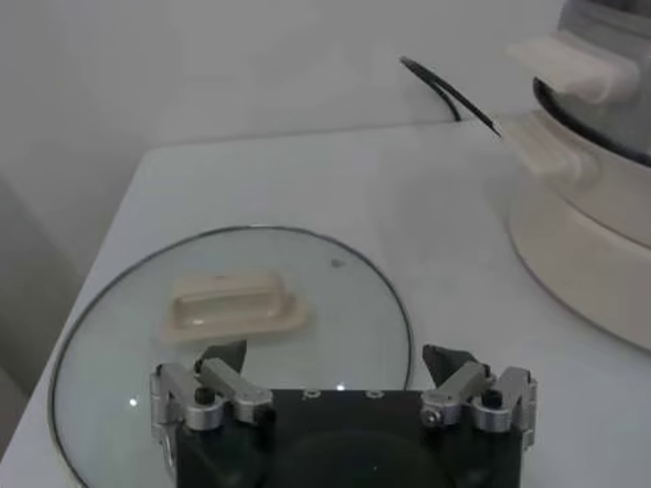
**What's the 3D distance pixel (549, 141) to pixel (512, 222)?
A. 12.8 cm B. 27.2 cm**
A.

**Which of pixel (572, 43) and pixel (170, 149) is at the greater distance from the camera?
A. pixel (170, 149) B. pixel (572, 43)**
A.

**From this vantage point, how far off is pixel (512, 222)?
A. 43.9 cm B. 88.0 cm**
A.

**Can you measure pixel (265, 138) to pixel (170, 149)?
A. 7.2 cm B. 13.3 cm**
B.

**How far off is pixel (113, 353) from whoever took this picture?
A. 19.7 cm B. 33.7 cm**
B.

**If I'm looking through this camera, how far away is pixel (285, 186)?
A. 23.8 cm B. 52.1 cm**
B.

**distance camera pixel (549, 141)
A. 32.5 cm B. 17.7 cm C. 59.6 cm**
A.

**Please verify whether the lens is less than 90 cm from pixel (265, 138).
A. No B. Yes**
B.

